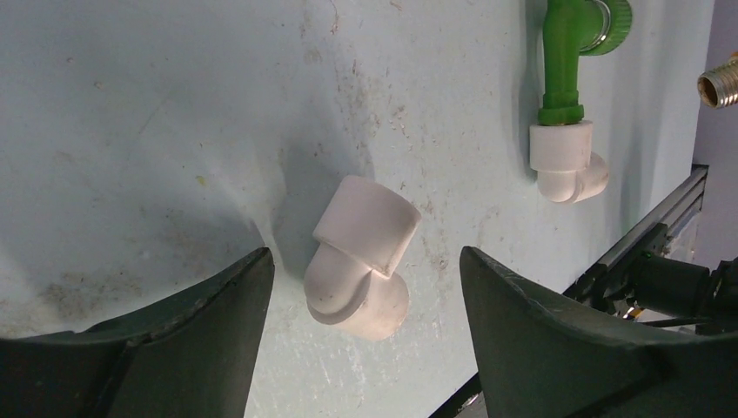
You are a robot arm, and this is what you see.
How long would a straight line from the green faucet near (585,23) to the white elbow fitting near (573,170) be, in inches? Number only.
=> 3.5
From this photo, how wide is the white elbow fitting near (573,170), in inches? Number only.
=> 2.0
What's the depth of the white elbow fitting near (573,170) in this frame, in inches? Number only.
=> 9.4
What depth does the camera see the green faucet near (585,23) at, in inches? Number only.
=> 8.8
